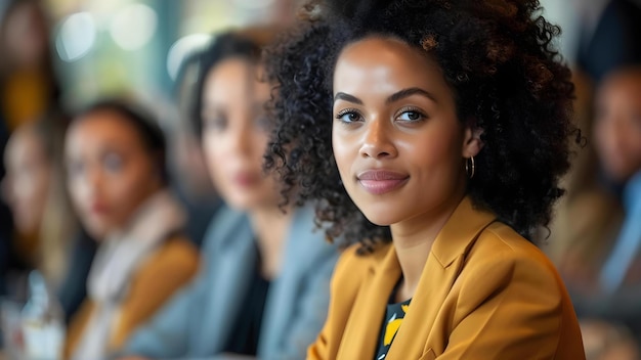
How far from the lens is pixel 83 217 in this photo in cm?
326

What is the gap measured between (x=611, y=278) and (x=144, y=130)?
1528 millimetres

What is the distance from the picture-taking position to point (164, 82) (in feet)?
11.2

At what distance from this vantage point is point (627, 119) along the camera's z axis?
256cm

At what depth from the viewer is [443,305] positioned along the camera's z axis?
116cm

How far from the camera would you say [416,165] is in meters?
1.23

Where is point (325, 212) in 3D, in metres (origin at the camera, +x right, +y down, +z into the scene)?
(0.01, 0.05, 1.48)

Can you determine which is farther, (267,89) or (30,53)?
(30,53)

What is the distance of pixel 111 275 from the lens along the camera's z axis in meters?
2.86

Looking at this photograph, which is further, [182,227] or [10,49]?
[10,49]

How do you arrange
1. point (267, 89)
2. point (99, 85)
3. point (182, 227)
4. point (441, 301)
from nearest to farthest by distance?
point (441, 301)
point (267, 89)
point (182, 227)
point (99, 85)

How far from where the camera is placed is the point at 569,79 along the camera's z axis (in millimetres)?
1350

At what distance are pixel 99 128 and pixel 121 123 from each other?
70 millimetres

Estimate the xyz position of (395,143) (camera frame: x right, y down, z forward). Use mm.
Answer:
(103, -50, 1235)

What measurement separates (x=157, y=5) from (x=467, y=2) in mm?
2405

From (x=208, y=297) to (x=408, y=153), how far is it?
1.48 meters

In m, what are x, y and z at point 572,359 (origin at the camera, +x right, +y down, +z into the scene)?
(0.33, 0.23, 1.18)

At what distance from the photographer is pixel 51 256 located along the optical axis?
11.5 feet

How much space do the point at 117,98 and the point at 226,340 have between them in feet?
3.47

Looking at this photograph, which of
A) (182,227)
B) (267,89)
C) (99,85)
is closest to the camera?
(267,89)

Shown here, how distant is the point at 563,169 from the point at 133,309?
5.74 feet

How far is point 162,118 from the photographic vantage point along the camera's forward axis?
3164mm

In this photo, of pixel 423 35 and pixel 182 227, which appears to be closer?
pixel 423 35
